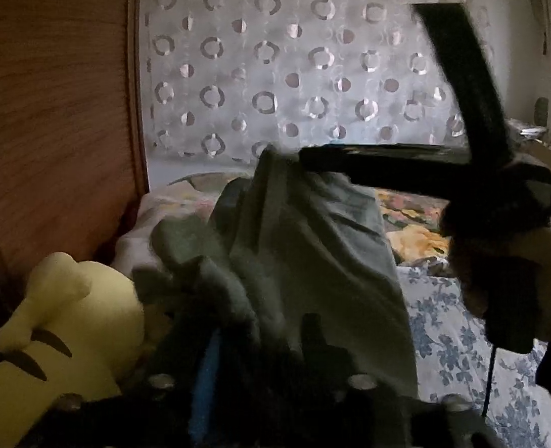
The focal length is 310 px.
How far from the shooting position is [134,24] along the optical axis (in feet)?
2.723

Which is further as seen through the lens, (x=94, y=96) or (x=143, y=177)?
(x=143, y=177)

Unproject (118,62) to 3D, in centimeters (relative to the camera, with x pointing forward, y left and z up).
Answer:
(80.6, 48.6, 52.1)

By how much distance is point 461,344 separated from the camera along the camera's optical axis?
0.952 ft

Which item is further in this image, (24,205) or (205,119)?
(205,119)

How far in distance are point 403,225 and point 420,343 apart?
857 mm

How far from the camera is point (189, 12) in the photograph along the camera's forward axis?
1.559m

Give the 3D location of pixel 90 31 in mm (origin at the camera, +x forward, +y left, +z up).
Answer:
(626, 493, 541)

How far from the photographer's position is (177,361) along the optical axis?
7.7 centimetres

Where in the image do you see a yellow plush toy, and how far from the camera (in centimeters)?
(68,338), 34.0 centimeters

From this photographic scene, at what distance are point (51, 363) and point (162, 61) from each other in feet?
6.287

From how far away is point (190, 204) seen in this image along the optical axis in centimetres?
95.2

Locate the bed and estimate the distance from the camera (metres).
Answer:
[462,343], 0.292 metres

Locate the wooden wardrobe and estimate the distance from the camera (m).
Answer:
[43, 85], 0.512 m

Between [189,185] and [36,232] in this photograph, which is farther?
[189,185]

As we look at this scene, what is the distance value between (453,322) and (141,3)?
2.216m

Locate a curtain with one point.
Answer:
[311,60]

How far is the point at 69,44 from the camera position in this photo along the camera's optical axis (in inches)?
22.14

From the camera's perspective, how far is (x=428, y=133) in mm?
1835

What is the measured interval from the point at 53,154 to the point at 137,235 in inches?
12.70

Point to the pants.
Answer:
[311,252]

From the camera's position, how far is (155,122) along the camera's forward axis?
1900mm
